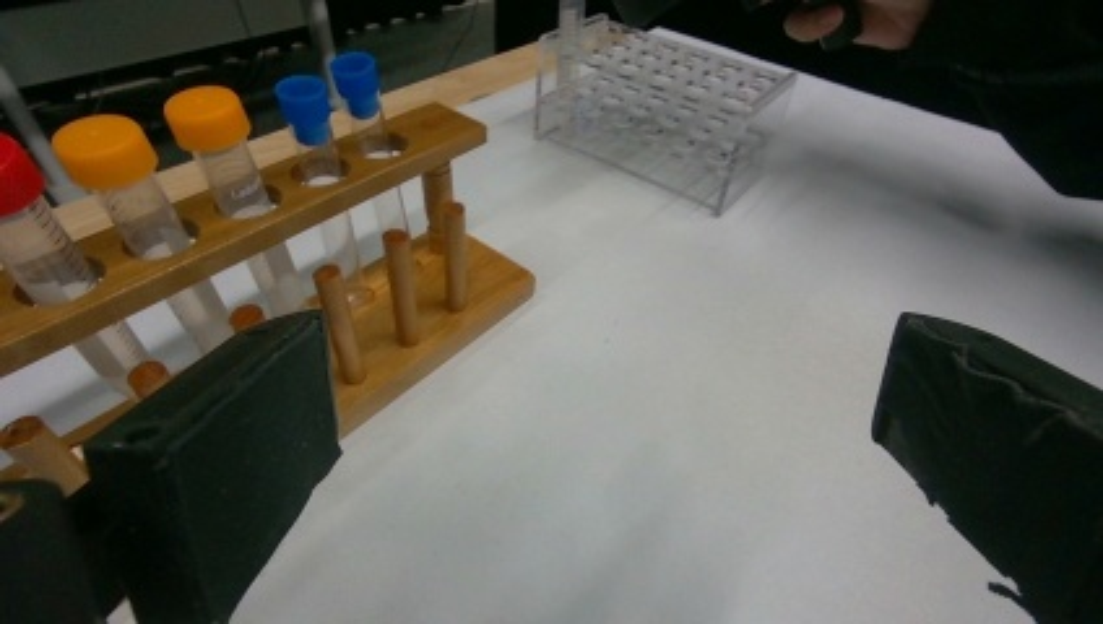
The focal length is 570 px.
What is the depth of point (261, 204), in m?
0.196
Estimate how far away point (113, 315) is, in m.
0.167
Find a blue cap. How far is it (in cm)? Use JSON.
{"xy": [355, 63], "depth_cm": 21.2}
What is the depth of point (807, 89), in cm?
53.4
